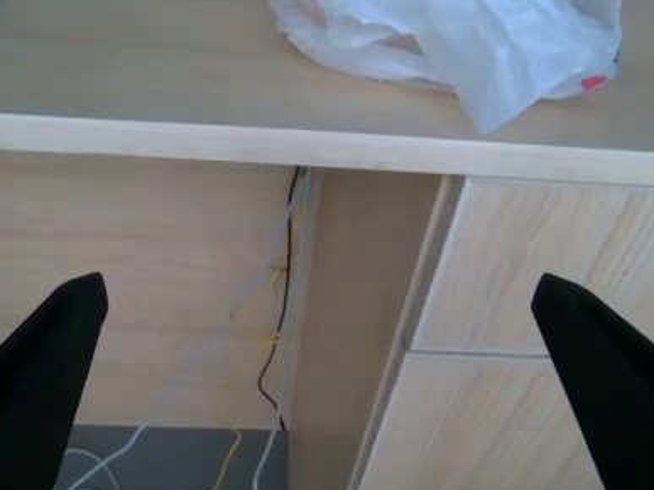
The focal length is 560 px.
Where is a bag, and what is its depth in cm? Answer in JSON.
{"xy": [514, 51], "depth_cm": 24.1}
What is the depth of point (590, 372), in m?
0.11
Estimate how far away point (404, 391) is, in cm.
39.7
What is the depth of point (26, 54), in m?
0.31
